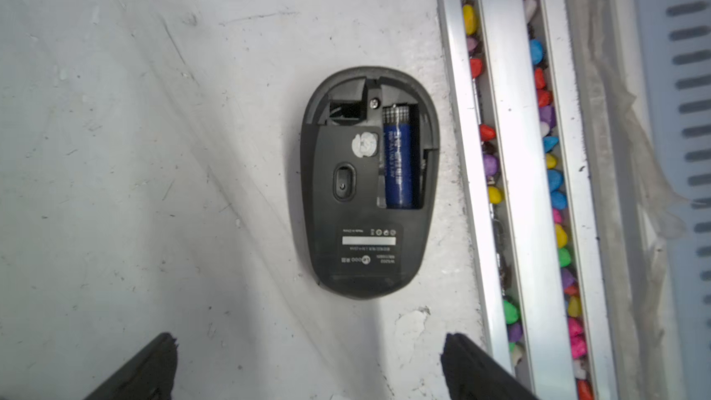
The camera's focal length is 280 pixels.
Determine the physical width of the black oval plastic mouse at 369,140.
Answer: 2.3 inches
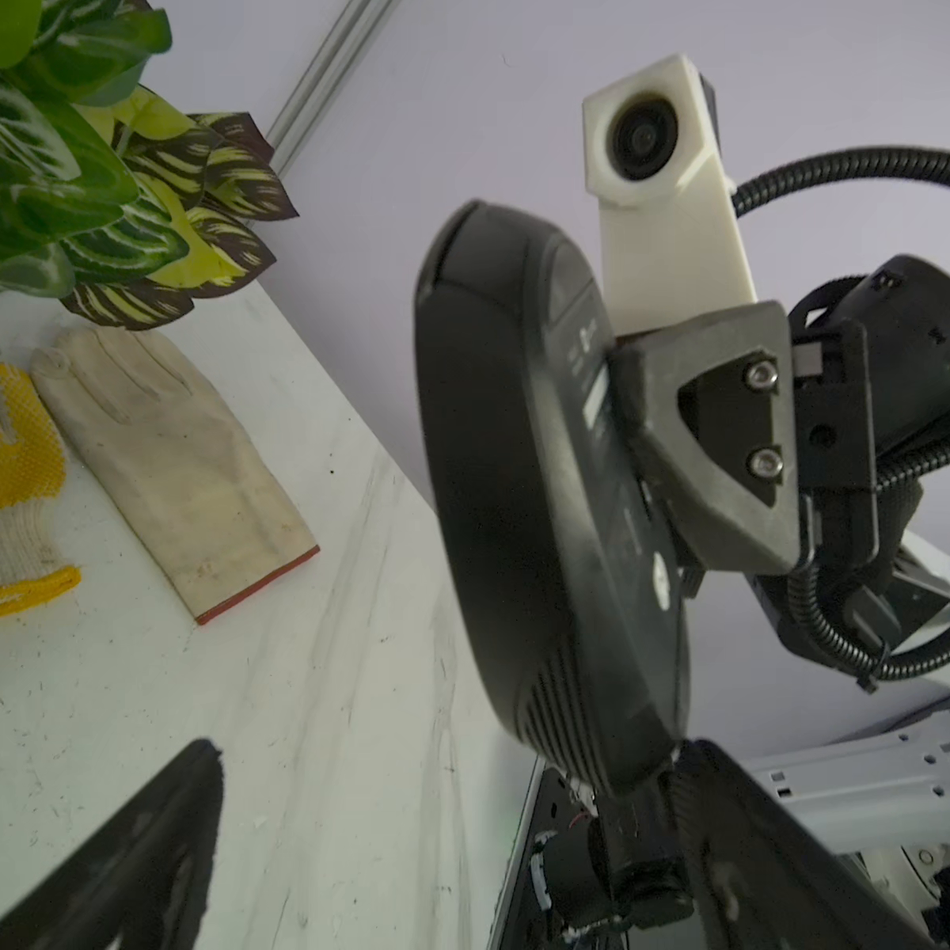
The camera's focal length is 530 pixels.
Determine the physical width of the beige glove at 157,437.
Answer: 4.7 inches
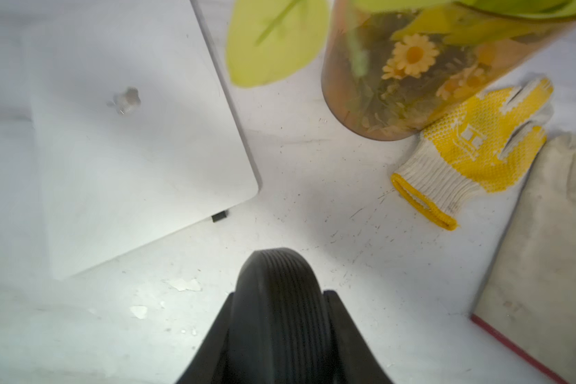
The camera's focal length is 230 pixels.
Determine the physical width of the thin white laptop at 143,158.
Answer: 8.5 inches
